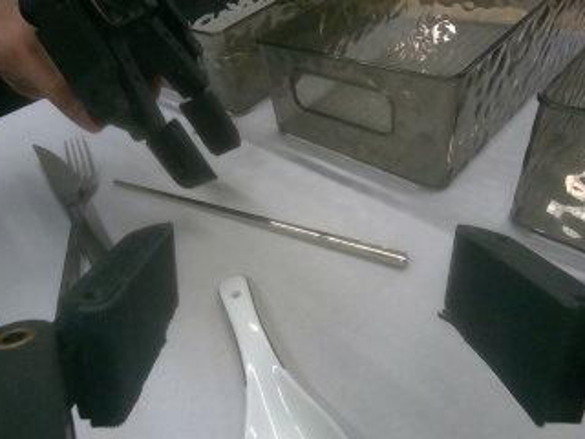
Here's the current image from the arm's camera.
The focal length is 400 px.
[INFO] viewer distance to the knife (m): 0.32
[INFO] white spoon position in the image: (271, 385)
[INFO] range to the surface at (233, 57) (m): 0.33
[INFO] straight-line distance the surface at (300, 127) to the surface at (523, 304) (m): 0.25
